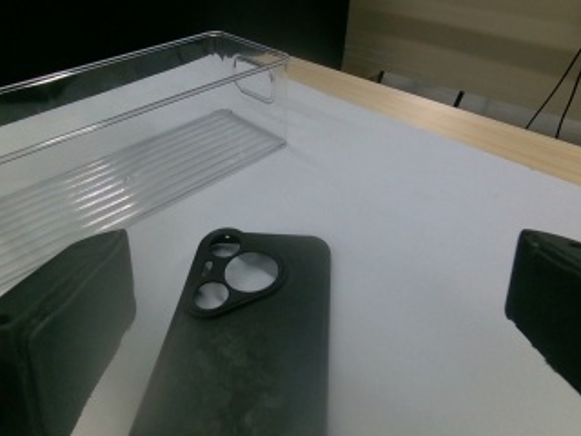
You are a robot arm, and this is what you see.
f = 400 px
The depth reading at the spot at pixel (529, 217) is 0.256 m.
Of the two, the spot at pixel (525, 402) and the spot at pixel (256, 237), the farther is the spot at pixel (256, 237).
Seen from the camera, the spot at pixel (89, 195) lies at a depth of 0.232 m.
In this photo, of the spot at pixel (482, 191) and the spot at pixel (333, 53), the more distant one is the spot at pixel (333, 53).
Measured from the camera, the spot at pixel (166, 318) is 0.203 m away.
